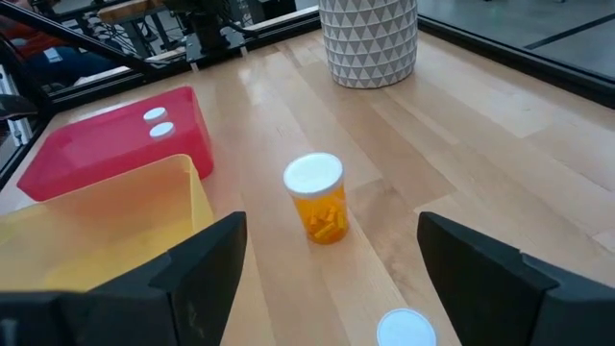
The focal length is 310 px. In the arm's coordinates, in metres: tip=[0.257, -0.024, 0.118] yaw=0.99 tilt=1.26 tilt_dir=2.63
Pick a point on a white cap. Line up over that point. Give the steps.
White cap: at (405, 328)
Where the gripper would land: below the image
Error right in the image ≈ 0.020 m
Error up in the image ≈ -0.009 m, ignoring height (the point only appears above the landing spot because of the viewpoint)
Image right, in the arm's axes = (cos(yaw), sin(yaw)) = (cos(0.99), sin(0.99)) = (0.549, 0.836)
Image up, in the arm's axes = (-sin(yaw), cos(yaw)) = (-0.836, 0.549)
Move = error right × image right + error up × image up = 0.020 × (0.549, 0.836) + (-0.009) × (-0.836, 0.549) = (0.019, 0.012) m
Goal = tip + move = (0.257, -0.024) + (0.019, 0.012) = (0.276, -0.012) m
Distance to move = √(0.019² + 0.012²) = 0.022 m
Already lined up (within 0.02 m)? 0.022 ≥ 0.02, so no
